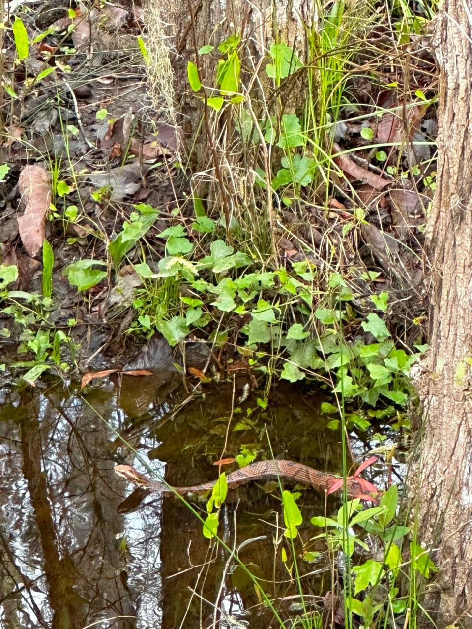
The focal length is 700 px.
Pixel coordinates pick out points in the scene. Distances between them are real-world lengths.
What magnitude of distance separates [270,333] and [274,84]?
1284 mm

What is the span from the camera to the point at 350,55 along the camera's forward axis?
3.89 metres

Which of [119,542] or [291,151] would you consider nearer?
[119,542]

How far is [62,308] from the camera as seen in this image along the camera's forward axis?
388cm

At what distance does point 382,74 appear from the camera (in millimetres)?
3947

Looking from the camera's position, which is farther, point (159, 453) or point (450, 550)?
point (159, 453)

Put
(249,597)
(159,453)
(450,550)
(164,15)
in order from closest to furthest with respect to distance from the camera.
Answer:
(450,550)
(249,597)
(159,453)
(164,15)

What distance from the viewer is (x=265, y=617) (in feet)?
7.83

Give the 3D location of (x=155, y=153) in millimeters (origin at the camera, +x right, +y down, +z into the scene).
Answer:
(-494, -990, 4324)

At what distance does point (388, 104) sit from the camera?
4.17m

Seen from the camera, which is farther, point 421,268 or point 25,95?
point 25,95

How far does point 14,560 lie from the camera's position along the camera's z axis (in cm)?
261

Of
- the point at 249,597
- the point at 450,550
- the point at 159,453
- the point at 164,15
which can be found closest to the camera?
the point at 450,550

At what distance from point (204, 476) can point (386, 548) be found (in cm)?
123

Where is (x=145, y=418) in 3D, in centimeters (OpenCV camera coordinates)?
(-44, 51, 342)

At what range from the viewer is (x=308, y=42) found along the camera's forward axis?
3.60m

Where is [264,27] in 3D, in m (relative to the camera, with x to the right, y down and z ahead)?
(0.15, -1.45, 3.55)

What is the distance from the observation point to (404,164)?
4.00m

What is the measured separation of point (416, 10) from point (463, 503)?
11.2ft

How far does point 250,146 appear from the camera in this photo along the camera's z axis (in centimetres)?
356

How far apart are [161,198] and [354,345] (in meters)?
1.49

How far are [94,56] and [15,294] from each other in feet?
6.89

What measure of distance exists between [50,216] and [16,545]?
6.59ft
